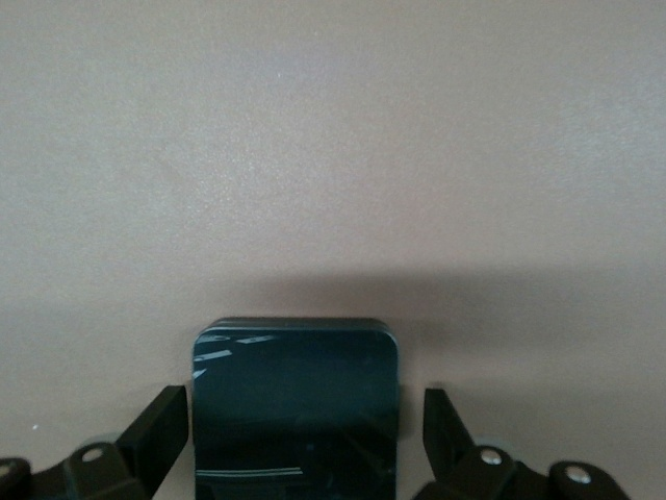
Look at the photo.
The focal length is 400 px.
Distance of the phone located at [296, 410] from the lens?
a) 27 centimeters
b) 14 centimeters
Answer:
b
